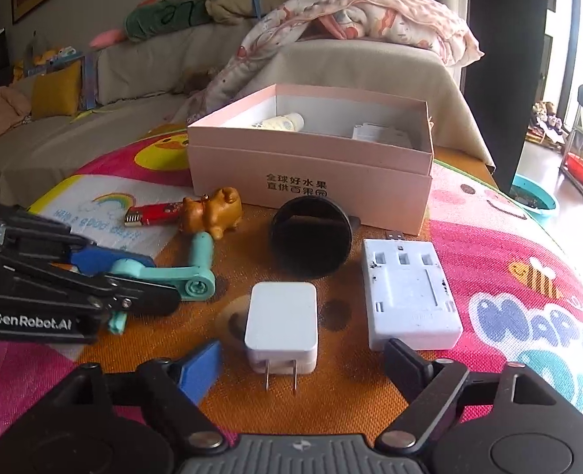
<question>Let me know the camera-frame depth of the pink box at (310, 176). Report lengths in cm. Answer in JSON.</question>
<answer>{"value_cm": 24.1}</answer>
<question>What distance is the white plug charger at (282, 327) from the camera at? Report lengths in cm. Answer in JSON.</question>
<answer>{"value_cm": 14.8}</answer>
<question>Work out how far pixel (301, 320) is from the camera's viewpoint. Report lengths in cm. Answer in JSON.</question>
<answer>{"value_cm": 15.2}</answer>
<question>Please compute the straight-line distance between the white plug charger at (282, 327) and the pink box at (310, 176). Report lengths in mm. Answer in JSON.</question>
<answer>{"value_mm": 128}</answer>
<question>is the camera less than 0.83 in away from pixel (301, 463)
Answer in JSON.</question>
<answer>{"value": false}</answer>
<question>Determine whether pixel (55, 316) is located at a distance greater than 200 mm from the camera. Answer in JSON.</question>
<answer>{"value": false}</answer>
